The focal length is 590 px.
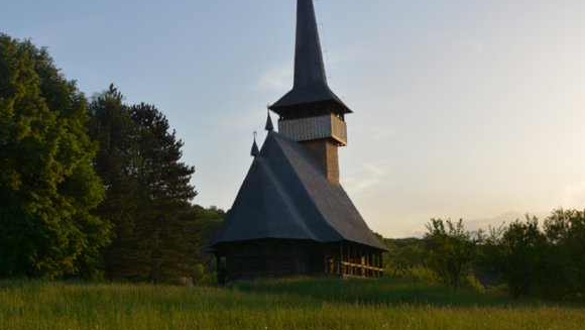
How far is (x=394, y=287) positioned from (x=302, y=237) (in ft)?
17.8

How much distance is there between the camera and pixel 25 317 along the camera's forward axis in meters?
10.1

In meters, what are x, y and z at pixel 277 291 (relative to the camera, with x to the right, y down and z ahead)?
(-0.58, 5.06, 23.80)

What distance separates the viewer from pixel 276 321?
10.8 metres

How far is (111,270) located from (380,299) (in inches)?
849

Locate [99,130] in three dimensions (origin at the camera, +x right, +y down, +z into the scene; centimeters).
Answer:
(-1198, -214, 3661)

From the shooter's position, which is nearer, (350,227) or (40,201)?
(40,201)

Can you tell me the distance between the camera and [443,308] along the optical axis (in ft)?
50.9

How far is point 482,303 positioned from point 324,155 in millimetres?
21121

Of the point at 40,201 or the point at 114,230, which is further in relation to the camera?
the point at 114,230

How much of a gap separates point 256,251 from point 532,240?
13537 mm

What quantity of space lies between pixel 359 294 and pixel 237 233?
8.49m

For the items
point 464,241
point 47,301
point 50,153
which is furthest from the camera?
point 464,241

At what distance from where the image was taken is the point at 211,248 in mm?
30291

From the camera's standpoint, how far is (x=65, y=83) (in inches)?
1165

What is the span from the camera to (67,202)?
1054 inches

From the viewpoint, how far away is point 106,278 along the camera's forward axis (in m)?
37.2

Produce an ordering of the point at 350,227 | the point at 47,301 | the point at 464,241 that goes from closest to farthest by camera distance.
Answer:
the point at 47,301 → the point at 464,241 → the point at 350,227

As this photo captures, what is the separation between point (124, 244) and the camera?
123 ft

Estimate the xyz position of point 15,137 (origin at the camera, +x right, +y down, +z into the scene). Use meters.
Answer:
(-11.28, -1.12, 24.14)

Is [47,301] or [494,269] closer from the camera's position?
[47,301]

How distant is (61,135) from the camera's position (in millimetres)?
25930

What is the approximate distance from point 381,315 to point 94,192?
19765 mm
